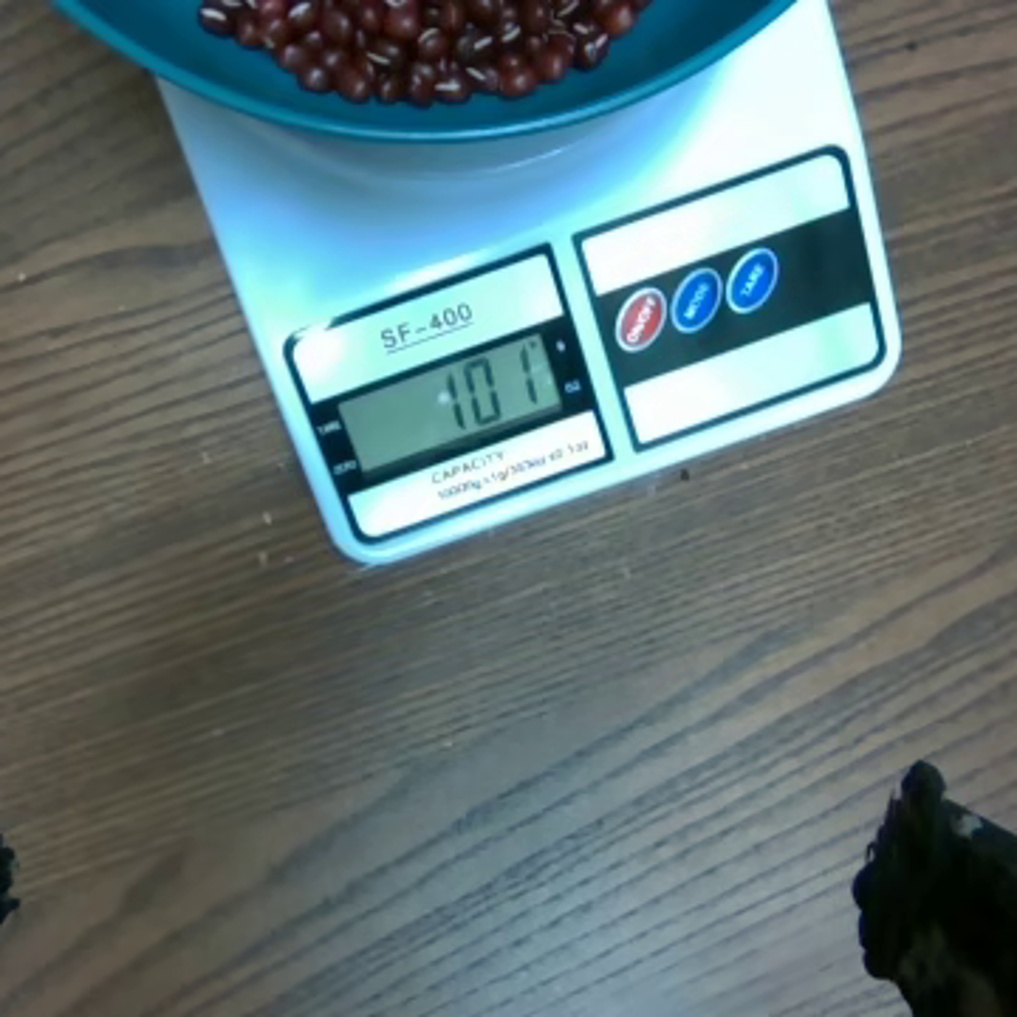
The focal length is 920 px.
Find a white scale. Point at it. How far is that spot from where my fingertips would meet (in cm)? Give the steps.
Where the fingertips would meet: at (447, 835), depth: about 9.5 cm
White scale: at (560, 306), depth: about 22.2 cm
Ahead = object depth - fingertip depth = 22.2 - 9.5 = 12.7 cm
Right of the fingertips: about 2.6 cm
Down from the fingertips: about -8.3 cm
Total distance = sqrt(ahead^2 + right^2 + down^2) = sqrt(12.7^2 + 2.6^2 + (-8.3)^2) = 15.4 cm
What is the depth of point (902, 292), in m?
0.24
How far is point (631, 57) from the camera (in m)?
0.18
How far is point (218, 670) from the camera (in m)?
0.25
